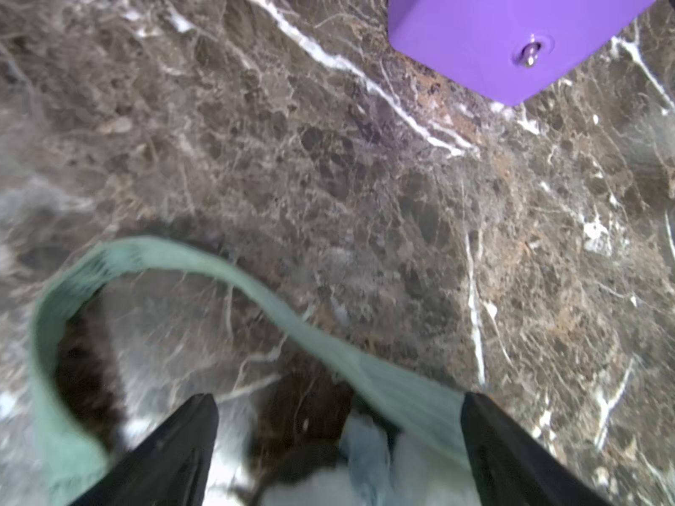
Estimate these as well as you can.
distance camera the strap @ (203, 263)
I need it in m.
0.122 metres.
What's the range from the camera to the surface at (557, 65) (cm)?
15.9 centimetres.
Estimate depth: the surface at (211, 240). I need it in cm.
12.7 centimetres.
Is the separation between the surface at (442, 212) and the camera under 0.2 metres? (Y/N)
Y.
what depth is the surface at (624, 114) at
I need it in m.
0.229 metres.
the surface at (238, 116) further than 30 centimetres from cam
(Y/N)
N.
